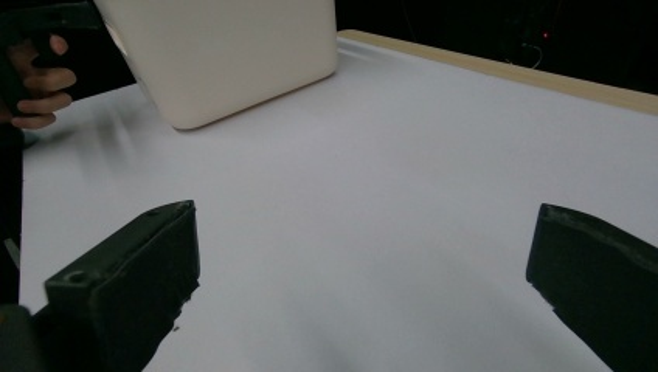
Of point (287, 47) and point (342, 199), the one nearer the lens is point (342, 199).
In this image, the depth of point (457, 220) is roughly 236 millimeters.
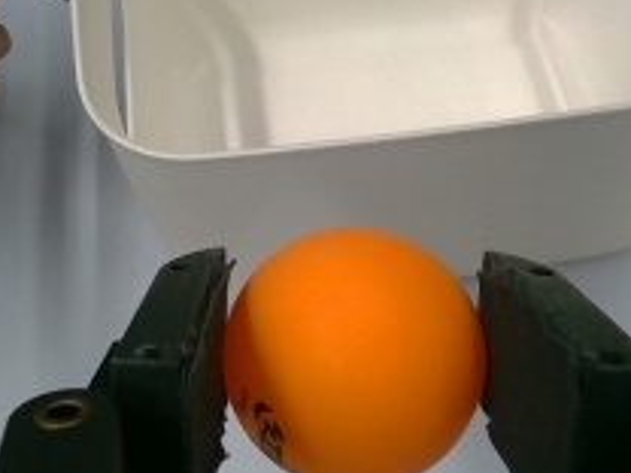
Of point (174, 468) and point (553, 43), the one nearer the lens is point (174, 468).
In this image, the depth of point (338, 456) is roughly 81 millimeters.
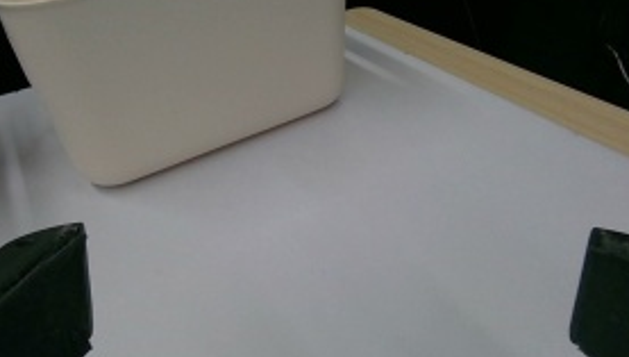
Of point (625, 201) and point (289, 85), the one nearer the lens is point (625, 201).
In this image, the depth of point (580, 137) is roughly 392 millimeters.
